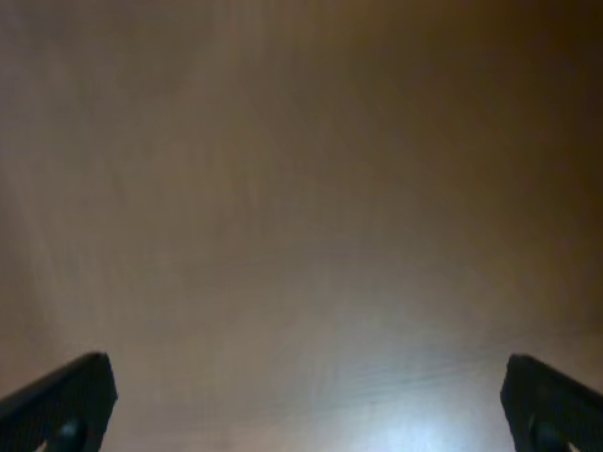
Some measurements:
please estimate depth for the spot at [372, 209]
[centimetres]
29.0 centimetres.
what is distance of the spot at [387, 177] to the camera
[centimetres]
29.2 centimetres.
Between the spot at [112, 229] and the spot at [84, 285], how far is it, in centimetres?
4.2 centimetres.
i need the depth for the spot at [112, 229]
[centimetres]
27.6 centimetres.
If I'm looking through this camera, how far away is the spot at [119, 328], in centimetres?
27.5 centimetres.
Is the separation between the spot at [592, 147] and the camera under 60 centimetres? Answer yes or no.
Yes.
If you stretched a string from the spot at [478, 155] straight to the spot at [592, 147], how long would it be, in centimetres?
8.9 centimetres.
